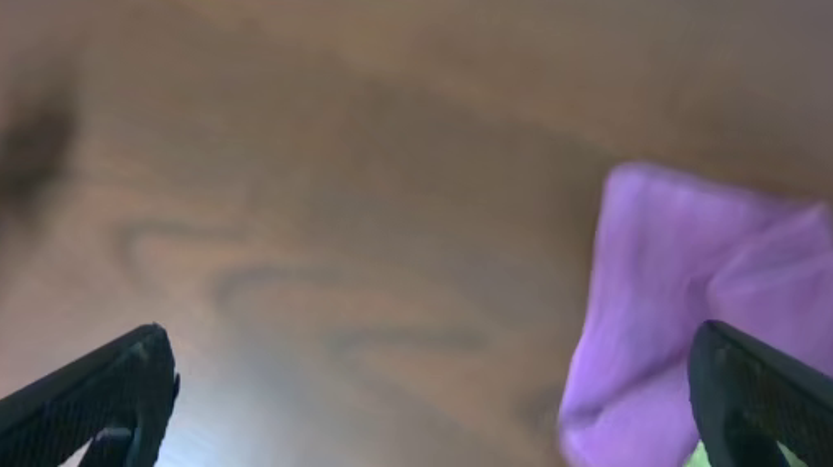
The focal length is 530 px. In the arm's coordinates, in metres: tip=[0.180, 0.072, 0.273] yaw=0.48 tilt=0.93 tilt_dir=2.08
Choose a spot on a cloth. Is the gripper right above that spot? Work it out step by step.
Cloth: pixel (714, 253)
Spot straight below the gripper: (442, 433)
Offset right in the picture ≈ 0.199 m
Offset up in the picture ≈ 0.118 m
Picture right, in the arm's axes = (cos(yaw), sin(yaw)) = (cos(0.48), sin(0.48)) = (0.887, 0.462)
Picture up, in the arm's axes = (-sin(yaw), cos(yaw)) = (-0.462, 0.887)
Move = offset right × picture right + offset up × picture up = 0.199 × (0.887, 0.462) + 0.118 × (-0.462, 0.887) = (0.122, 0.197) m
Goal = tip + move = (0.180, 0.072) + (0.122, 0.197) = (0.302, 0.269) m
Length of the move = √(0.122² + 0.197²) = 0.232 m
Lined up (within 0.02 m)? 0.232 ≥ 0.02, so no
